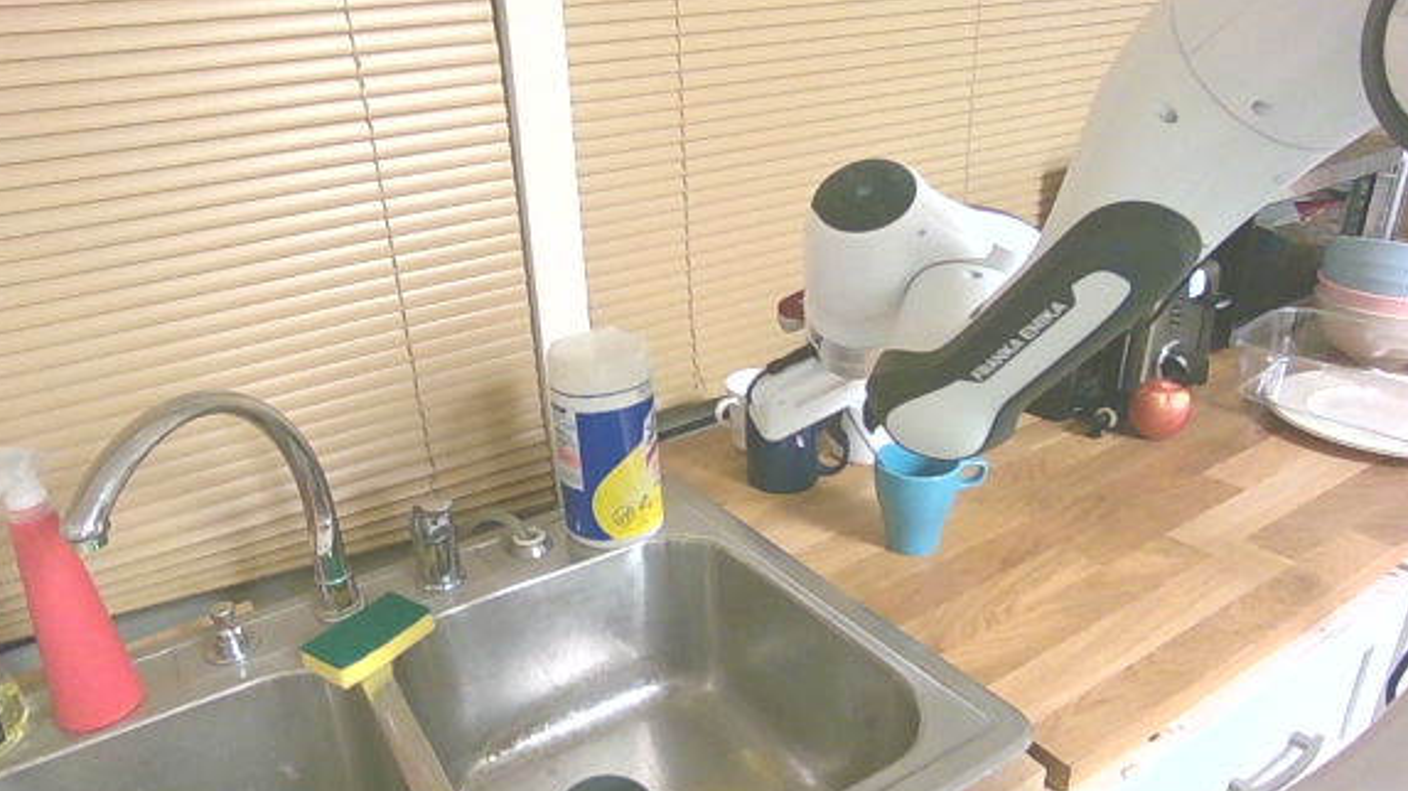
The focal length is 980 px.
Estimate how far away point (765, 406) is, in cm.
81.3
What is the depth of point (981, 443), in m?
0.636
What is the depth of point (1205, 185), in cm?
46.9
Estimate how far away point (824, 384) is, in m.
0.814
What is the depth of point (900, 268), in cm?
67.5
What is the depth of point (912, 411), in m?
0.636
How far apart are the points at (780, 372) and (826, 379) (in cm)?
4.3
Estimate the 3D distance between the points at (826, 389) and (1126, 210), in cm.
36.3
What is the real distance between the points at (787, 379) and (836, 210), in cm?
18.0
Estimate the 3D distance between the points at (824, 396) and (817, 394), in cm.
0.8
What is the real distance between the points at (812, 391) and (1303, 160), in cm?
41.0
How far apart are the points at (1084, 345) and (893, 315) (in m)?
0.191
